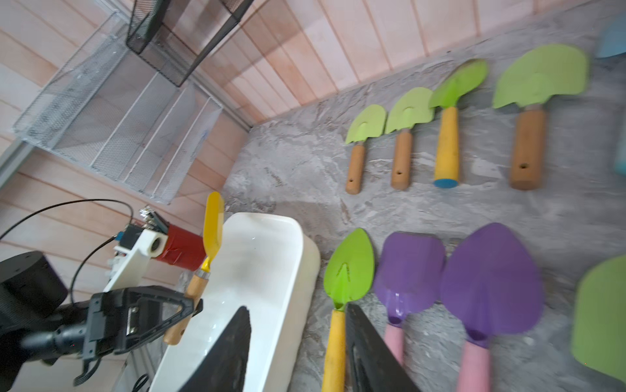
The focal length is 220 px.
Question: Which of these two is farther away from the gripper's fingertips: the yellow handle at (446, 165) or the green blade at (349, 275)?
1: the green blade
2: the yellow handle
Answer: 2

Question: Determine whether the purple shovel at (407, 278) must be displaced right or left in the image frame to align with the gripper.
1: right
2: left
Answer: 2

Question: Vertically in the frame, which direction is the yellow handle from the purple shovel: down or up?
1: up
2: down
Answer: 1

